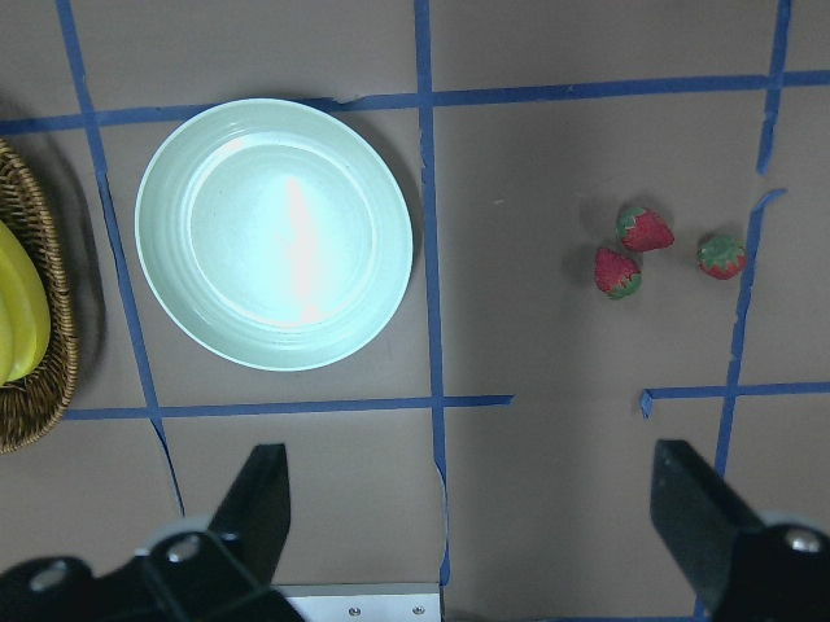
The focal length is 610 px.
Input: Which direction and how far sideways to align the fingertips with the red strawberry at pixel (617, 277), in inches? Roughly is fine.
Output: 5 in right, roughly.
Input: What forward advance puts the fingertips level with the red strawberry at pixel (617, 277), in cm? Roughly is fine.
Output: Close to 28 cm.
